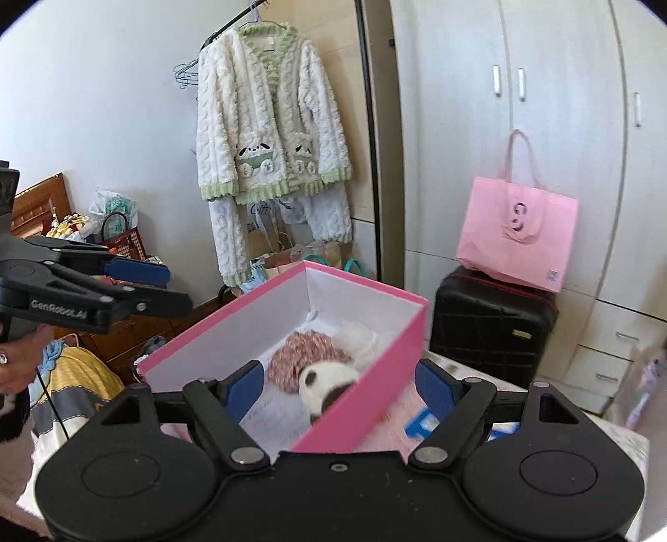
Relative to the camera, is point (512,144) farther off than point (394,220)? No.
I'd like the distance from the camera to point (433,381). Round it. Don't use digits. Four inches.
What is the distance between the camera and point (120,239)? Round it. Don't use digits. Forty-two inches.
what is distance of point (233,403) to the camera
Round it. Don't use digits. Four inches.
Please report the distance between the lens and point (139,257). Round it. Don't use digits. Forty-two inches.
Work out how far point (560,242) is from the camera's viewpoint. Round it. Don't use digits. Twenty-five inches.
